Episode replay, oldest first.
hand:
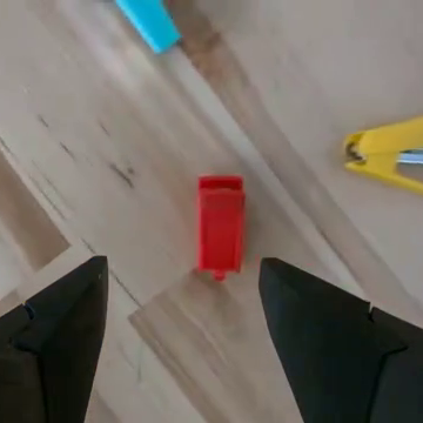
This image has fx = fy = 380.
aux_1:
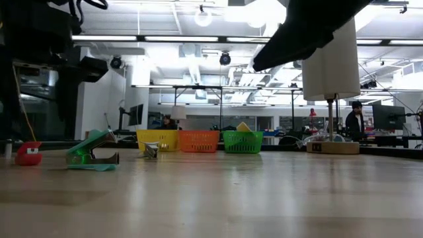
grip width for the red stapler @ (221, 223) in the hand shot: 0.017 metres
